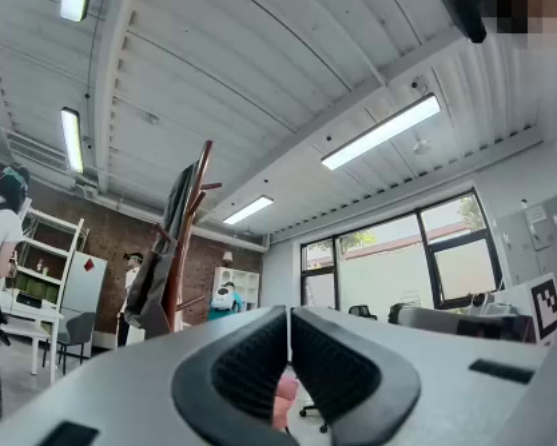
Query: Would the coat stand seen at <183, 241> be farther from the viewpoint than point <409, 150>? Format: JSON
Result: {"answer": false}
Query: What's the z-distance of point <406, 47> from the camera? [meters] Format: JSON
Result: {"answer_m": 1.044}
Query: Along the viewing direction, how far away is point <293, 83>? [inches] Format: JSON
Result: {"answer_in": 58.2}
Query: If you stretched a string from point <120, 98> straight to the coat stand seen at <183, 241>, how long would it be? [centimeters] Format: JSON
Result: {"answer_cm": 209.6}
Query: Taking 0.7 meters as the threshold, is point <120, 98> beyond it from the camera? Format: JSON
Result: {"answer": true}
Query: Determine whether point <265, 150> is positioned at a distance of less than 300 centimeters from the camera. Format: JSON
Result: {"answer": true}
